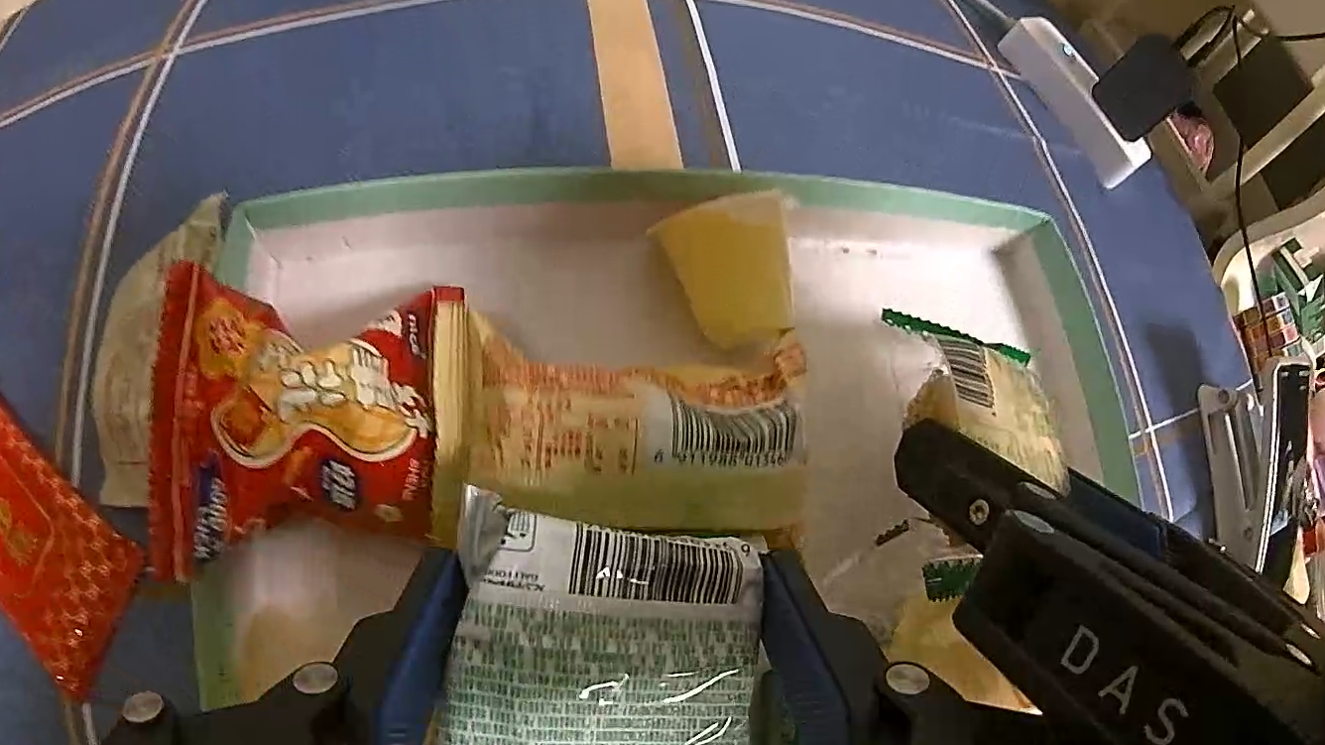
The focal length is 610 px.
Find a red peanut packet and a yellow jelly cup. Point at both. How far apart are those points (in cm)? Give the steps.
Red peanut packet: at (281, 420), depth ≈ 11.6 cm
Yellow jelly cup: at (732, 281), depth ≈ 16.2 cm
Difference across the image ≈ 10.9 cm
Depth difference = 16.2 − 11.6 = 4.6 cm
Distance = √(difference across the image² + depth difference²) = √(10.9² + 4.6²) = 11.8 cm
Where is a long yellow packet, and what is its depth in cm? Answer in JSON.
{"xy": [638, 420], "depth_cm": 12.9}
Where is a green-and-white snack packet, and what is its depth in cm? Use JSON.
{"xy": [603, 658], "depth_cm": 9.4}
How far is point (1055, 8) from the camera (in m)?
0.344
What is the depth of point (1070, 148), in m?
0.260
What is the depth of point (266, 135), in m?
0.188
